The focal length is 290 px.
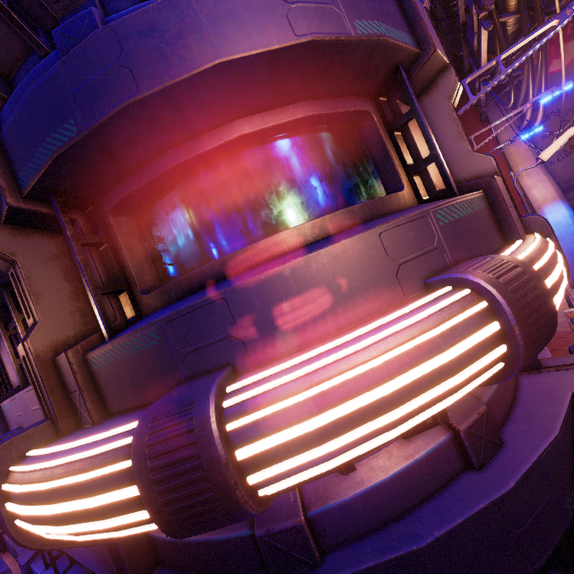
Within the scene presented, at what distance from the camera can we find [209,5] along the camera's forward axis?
2.30 m

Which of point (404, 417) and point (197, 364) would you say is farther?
point (197, 364)

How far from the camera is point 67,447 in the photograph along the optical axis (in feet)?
7.10

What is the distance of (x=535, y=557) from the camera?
2285mm

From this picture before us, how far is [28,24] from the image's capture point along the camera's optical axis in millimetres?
2730

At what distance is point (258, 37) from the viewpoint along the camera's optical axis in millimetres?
2346

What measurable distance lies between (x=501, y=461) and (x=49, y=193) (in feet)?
16.4

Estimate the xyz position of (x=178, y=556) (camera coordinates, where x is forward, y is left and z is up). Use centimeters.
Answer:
(283, 106, -266)

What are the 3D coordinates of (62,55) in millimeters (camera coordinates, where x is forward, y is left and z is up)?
(2520, 1972, 2035)

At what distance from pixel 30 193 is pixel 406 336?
3.66m

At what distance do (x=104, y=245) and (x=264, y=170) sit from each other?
1.91 metres

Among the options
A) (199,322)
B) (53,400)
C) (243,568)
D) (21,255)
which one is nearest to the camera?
(199,322)

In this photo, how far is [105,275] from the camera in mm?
3227

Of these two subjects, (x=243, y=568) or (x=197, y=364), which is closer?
(x=197, y=364)

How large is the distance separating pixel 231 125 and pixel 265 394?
98.7 inches

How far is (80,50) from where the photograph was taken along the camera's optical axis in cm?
237

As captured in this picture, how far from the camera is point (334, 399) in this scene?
166cm

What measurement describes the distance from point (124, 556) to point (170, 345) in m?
2.38

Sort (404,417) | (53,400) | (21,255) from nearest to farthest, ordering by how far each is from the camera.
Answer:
(404,417) → (53,400) → (21,255)

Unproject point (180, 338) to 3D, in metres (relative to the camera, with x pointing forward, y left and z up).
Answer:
(2.34, 0.87, -0.42)

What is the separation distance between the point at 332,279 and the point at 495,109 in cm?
2006

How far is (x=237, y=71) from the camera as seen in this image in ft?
7.88

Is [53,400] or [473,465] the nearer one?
[473,465]
